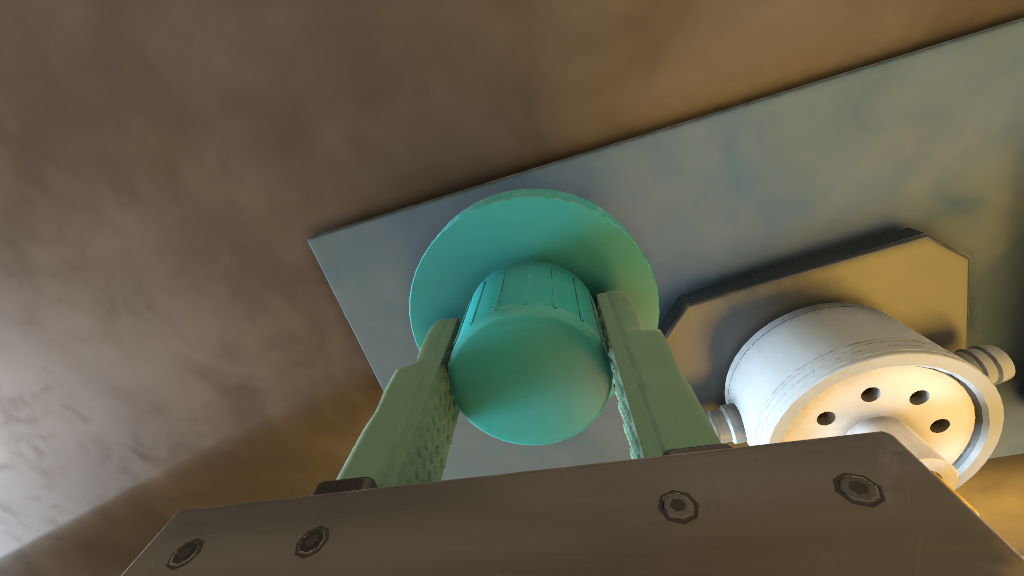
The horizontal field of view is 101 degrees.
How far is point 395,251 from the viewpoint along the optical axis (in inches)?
8.13

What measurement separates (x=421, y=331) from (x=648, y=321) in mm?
85

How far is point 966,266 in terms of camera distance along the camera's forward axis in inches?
6.98

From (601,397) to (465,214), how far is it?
0.241 feet

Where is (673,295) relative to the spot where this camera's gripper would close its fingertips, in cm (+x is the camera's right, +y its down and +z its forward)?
(7.2, -1.1, 5.4)

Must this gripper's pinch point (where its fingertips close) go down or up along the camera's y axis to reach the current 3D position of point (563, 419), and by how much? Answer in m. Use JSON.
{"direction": "down", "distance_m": 0.024}

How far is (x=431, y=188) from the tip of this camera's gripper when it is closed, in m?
0.091

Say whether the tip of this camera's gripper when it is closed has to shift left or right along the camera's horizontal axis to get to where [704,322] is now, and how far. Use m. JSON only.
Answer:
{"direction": "right", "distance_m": 0.082}

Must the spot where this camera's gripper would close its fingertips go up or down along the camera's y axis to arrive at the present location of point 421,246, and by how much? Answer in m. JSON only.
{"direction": "up", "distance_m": 0.035}

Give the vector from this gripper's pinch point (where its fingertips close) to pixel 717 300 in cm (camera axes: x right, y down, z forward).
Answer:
(8.6, -0.9, 3.9)

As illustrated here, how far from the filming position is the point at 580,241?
14.5 cm

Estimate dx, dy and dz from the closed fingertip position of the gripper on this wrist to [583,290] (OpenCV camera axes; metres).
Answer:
(0.017, -0.014, -0.009)

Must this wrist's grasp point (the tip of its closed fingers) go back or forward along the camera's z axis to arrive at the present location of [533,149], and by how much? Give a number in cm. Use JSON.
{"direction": "forward", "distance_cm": 3.9}

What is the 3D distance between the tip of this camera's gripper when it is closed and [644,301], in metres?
0.042

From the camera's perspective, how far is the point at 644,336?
11.2 centimetres

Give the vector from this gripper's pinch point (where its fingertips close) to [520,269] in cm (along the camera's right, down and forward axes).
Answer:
(-0.4, -2.1, -1.0)

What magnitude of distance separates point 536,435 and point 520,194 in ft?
0.257

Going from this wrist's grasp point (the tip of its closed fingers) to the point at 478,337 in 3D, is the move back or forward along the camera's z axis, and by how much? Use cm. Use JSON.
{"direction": "back", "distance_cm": 3.5}

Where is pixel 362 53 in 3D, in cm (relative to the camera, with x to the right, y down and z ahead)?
(-6.4, -10.0, 18.0)

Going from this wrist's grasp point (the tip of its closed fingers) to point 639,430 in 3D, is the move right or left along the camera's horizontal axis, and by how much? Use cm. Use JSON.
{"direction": "right", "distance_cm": 1.8}
